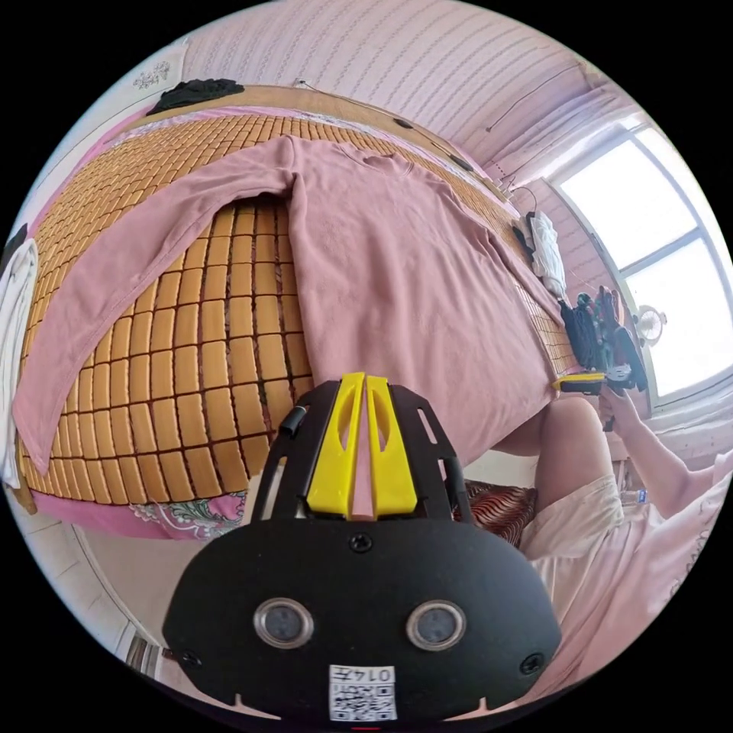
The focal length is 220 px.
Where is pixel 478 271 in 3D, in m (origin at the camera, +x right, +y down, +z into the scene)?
(0.216, -0.205, 0.371)

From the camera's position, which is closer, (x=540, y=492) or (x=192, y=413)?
(x=192, y=413)

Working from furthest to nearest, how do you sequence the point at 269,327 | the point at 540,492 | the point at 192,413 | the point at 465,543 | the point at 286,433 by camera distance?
the point at 540,492
the point at 269,327
the point at 192,413
the point at 286,433
the point at 465,543

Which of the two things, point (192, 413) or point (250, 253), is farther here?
point (250, 253)

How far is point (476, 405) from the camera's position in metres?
0.268

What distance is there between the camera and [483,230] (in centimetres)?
41.7

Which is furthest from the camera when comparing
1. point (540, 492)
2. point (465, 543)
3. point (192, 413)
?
point (540, 492)

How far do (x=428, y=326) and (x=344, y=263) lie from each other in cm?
12.6

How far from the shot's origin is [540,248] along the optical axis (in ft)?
2.035

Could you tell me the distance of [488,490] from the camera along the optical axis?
0.463 meters

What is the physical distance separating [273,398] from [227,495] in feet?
0.298

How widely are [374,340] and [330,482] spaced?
168mm

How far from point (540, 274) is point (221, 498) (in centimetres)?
105.8

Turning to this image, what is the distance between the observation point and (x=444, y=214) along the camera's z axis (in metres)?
0.392

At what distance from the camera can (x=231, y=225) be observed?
18.2cm

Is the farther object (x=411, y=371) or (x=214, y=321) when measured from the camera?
(x=411, y=371)

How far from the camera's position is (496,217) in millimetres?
673

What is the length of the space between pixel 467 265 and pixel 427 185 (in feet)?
0.924

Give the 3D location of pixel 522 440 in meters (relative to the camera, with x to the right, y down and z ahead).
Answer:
(0.478, 0.207, 0.560)

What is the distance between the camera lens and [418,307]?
0.260 m

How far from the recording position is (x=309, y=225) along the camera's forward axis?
220 millimetres

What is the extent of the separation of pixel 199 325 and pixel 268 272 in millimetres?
85

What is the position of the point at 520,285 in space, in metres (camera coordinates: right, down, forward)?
(0.432, -0.256, 0.502)
